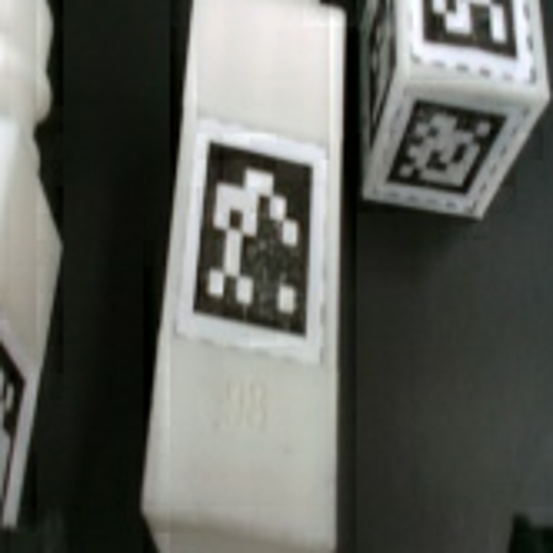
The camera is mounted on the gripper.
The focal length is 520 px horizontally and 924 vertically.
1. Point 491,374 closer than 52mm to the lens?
Nope.
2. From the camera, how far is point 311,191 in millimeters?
98
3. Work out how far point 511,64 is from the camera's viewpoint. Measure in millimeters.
110
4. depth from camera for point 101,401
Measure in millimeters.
113
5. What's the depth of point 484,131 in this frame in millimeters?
117
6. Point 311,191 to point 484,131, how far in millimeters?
44
